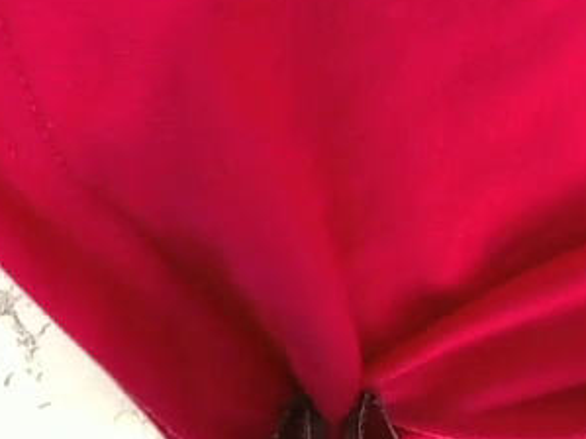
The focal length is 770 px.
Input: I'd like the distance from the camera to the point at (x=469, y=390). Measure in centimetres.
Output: It's 14.1 cm away.
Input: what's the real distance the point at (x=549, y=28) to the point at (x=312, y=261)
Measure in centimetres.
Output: About 5.2 cm, straight-line.
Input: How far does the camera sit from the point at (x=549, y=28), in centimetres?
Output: Close to 12.0 cm.
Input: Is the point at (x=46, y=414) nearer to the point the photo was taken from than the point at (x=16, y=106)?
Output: Nope
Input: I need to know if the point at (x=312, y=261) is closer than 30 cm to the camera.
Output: Yep
